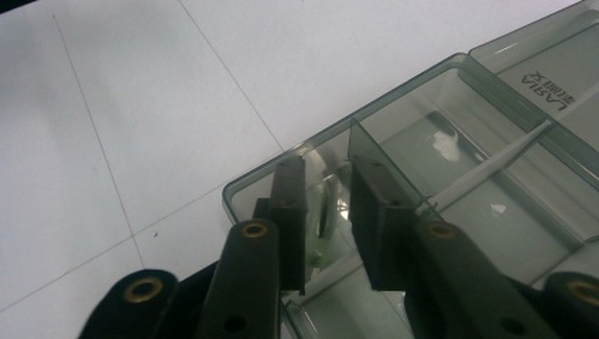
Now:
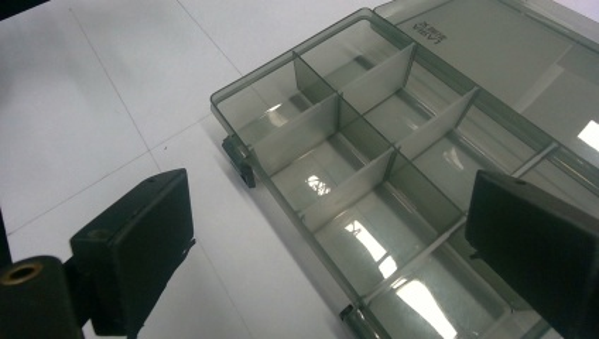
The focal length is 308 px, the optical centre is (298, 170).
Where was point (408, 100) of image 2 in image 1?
[511, 191]
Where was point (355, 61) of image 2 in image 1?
[427, 119]
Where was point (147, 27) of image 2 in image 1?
[146, 47]
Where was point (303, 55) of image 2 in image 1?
[363, 121]
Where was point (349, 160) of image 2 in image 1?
hidden
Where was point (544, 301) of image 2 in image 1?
on the gripper
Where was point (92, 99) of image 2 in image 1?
[65, 146]
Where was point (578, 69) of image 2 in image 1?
out of view
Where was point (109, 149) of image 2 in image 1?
[79, 226]
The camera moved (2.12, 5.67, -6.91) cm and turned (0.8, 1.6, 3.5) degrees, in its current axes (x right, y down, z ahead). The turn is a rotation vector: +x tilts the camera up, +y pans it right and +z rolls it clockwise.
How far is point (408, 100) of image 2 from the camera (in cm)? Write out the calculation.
Same point in image 1: (511, 191)
Lens distortion: small
With the camera's turn undone = (511, 191) rotated by (-0.8, -1.6, -3.5) degrees = (500, 182)
Disparity in x = 500 - 408 = 92 px
Pixels from centre = 500 - 298 = 202 px
Depth = (focal length * move right - pixels from centre * move ahead) / disparity = (308 * 2.12 - 202 * (-6.91)) / 92 = (652.96 - (-1395.82)) / 92 = 2048.78 / 92 = 22.3 cm
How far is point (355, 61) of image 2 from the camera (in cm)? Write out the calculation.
Same point in image 1: (427, 119)
Lens distortion: small
With the camera's turn undone = (427, 119) rotated by (-0.8, -1.6, -3.5) degrees = (414, 117)
Disparity in x = 414 - 355 = 59 px
Pixels from centre = 414 - 298 = 116 px
Depth = (focal length * move right - pixels from centre * move ahead) / disparity = (308 * 2.12 - 116 * (-6.91)) / 59 = (652.96 - (-801.56)) / 59 = 1454.52 / 59 = 24.7 cm
